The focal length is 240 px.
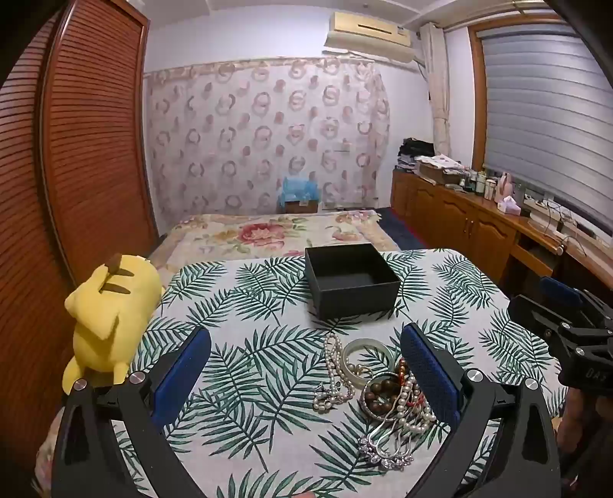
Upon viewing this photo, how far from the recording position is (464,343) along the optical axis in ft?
0.929

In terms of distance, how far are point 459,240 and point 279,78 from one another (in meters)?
2.007

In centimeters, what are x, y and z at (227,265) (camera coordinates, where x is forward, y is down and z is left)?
(47.8, 1.0, 16.6)

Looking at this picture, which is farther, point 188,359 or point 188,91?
point 188,91

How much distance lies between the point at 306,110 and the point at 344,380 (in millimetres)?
2190

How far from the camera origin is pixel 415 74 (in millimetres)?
1705

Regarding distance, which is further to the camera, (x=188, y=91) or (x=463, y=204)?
(x=188, y=91)

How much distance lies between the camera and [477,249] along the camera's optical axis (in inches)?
48.96

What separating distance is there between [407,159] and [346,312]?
2.204m

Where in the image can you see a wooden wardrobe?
(77, 153)

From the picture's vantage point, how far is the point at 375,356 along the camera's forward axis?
0.932 feet

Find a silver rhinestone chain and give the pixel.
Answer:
[383,452]

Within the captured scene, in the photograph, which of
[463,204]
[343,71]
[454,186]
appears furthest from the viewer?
[343,71]

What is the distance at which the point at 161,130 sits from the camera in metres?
1.639

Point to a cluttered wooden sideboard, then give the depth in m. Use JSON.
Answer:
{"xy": [479, 215], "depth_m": 1.210}

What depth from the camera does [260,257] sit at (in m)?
1.078

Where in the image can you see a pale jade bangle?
[364, 354]

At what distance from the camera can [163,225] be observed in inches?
82.31

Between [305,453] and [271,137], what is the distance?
86.66 inches

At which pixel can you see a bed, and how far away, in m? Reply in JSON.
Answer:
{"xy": [268, 234], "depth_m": 1.297}

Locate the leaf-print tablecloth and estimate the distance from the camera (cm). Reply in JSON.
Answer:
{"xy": [249, 307], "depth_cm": 37.1}

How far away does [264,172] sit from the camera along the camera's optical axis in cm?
206.2

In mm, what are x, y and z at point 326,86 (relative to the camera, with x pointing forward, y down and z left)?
(1729, -1603, -189)
